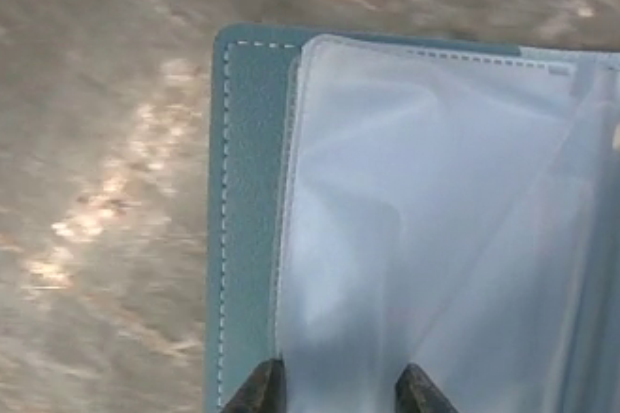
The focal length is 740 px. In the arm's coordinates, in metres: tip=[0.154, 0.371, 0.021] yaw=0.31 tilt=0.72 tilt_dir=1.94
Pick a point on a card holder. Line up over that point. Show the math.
Card holder: at (504, 255)
Where the gripper would land: (340, 374)
Error right in the image ≈ 0.033 m
Error up in the image ≈ 0.025 m
Image right, in the arm's axes = (cos(yaw), sin(yaw)) = (cos(0.31), sin(0.31)) = (0.952, 0.305)
Image up, in the arm's axes = (-sin(yaw), cos(yaw)) = (-0.305, 0.952)
Move = error right · image right + error up · image up = 0.033 · (0.952, 0.305) + 0.025 · (-0.305, 0.952) = (0.024, 0.034) m
New position = tip + move = (0.154, 0.371) + (0.024, 0.034) = (0.178, 0.405) m
Distance to move = √(0.024² + 0.034²) = 0.042 m
Lined up to begin with (within 0.02 m)? 0.042 ≥ 0.02, so no
